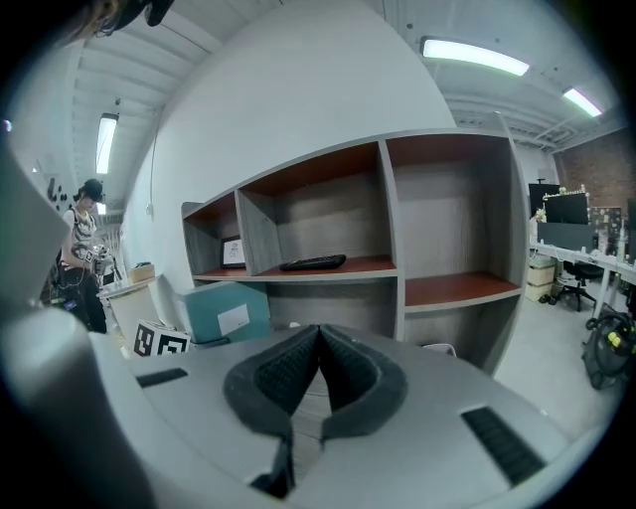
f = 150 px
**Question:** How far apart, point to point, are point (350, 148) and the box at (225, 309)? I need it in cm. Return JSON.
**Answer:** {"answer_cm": 41.9}

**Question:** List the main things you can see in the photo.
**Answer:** Shelving unit, teal box, black-and-white marker, framed item, dark elongated object, person, desk, monitors, office chair, backpack, ceiling lights

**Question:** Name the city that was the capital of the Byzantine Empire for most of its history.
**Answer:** Constantinople, now called Istanbul, was its capital for most of its history.

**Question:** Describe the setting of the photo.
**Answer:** It is an indoor office or workshop with white walls, bright ceiling lights and a gray shelving unit with reddish-brown shelves.

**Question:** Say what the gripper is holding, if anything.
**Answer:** The gripper isn't holding anything; its dark jaws are empty.

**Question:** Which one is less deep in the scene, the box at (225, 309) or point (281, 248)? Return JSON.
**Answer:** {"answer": "box at (225, 309)"}

